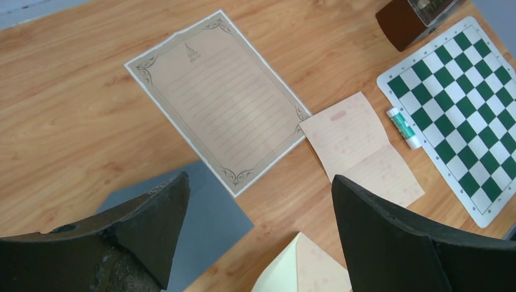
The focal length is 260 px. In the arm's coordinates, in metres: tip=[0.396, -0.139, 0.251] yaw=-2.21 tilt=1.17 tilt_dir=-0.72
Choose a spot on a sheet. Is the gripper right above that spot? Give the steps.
Sheet: pixel (235, 112)
Spot straight below the gripper: (227, 203)
Error right in the picture ≈ 0.006 m
Error up in the picture ≈ 0.138 m
Picture right, in the arm's axes = (cos(yaw), sin(yaw)) = (cos(-2.21), sin(-2.21)) = (-0.597, -0.803)
Picture up, in the arm's axes = (-sin(yaw), cos(yaw)) = (0.803, -0.597)
Move = error right × picture right + error up × picture up = 0.006 × (-0.597, -0.803) + 0.138 × (0.803, -0.597) = (0.107, -0.087) m
New position = tip + move = (0.396, -0.139) + (0.107, -0.087) = (0.503, -0.226) m
Distance to move = √(0.107² + (-0.087)²) = 0.138 m
Lined up (within 0.02 m)? 0.138 ≥ 0.02, so no
